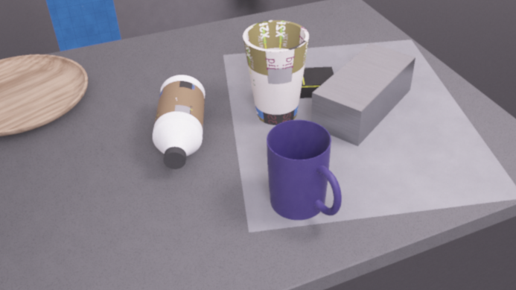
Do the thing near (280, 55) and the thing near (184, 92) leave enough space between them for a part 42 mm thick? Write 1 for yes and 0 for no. 1
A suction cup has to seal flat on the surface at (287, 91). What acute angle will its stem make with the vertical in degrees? 83
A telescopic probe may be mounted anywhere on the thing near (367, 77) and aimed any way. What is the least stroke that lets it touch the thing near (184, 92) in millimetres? 165
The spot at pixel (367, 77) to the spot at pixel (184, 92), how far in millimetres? 282
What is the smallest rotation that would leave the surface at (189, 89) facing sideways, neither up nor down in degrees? 63
